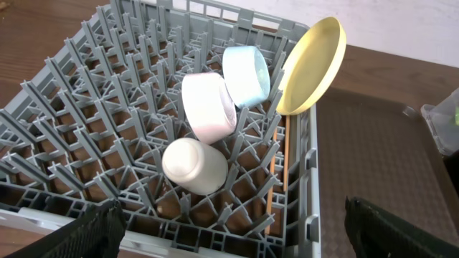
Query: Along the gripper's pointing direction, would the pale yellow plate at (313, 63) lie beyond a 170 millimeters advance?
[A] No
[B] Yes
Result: [B] Yes
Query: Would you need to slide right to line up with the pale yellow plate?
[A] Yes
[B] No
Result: [A] Yes
